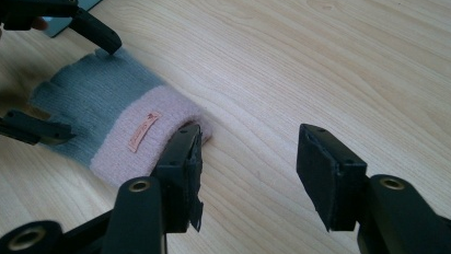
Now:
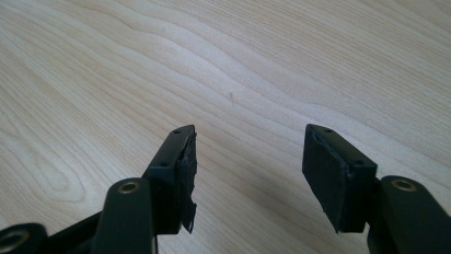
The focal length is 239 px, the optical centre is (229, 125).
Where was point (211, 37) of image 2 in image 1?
[245, 120]
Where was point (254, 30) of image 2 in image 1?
[280, 118]
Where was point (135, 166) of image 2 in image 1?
hidden
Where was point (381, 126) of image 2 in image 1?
hidden
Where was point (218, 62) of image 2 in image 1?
[249, 143]
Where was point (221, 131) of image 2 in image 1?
[248, 204]
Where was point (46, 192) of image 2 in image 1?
hidden
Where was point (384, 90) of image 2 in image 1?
hidden
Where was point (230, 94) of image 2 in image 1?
[257, 172]
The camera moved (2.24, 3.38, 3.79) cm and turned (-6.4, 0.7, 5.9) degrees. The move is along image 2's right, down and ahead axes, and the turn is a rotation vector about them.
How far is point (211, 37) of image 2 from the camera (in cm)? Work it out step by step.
Same point in image 1: (245, 120)
Lens distortion: small
With the camera's turn undone = (245, 120) rotated by (6.4, -0.7, -5.9) degrees = (240, 92)
Disparity in y = 92 - 37 = 55 px
Pixels from centre = 92 - 125 = -33 px
Depth = (focal length × move down - pixels from centre × move ahead) / disparity = (239 × 3.38 - (-33) × 3.79) / 55 = (807.82 - (-125.07)) / 55 = 932.89 / 55 = 17.0 cm
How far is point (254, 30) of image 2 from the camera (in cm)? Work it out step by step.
Same point in image 1: (280, 118)
Lens distortion: small
With the camera's turn undone = (280, 118) rotated by (6.4, -0.7, -5.9) degrees = (275, 86)
Disparity in y = 86 - 30 = 56 px
Pixels from centre = 86 - 125 = -39 px
Depth = (focal length × move down - pixels from centre × move ahead) / disparity = (239 × 3.38 - (-39) × 3.79) / 56 = (807.82 - (-147.81)) / 56 = 955.63 / 56 = 17.1 cm
